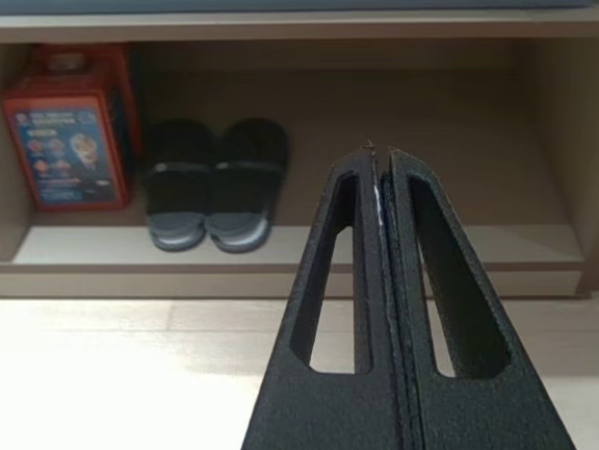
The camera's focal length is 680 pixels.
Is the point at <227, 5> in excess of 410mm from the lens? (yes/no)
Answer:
yes
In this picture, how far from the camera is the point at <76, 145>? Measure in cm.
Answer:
93cm
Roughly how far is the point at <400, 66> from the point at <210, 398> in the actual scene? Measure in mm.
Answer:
711mm
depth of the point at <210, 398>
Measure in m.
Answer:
0.86m
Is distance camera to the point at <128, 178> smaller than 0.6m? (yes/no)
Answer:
no
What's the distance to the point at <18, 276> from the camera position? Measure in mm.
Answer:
956mm
